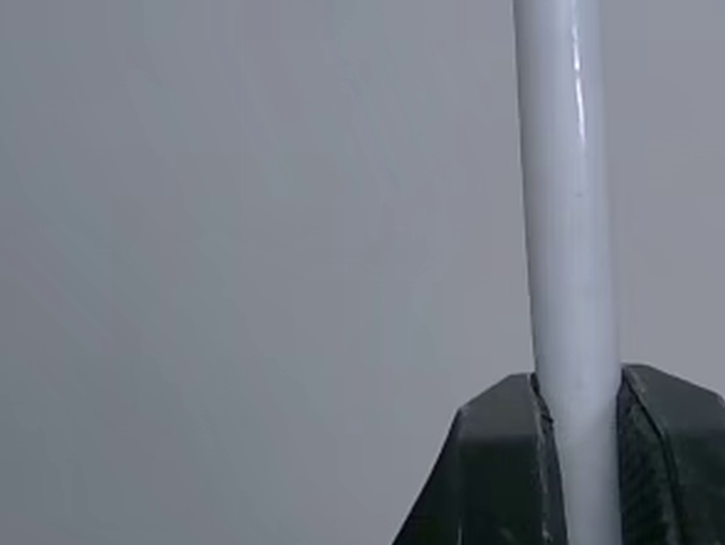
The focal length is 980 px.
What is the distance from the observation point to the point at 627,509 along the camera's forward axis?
77 millimetres

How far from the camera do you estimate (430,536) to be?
2.68 inches

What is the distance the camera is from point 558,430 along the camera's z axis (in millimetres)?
87

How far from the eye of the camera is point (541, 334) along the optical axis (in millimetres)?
92

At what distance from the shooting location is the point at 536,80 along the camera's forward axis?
9.6cm

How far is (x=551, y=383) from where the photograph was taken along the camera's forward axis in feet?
0.29

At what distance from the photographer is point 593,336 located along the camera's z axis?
0.09m
